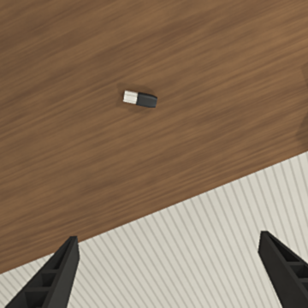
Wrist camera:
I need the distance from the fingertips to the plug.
214 mm
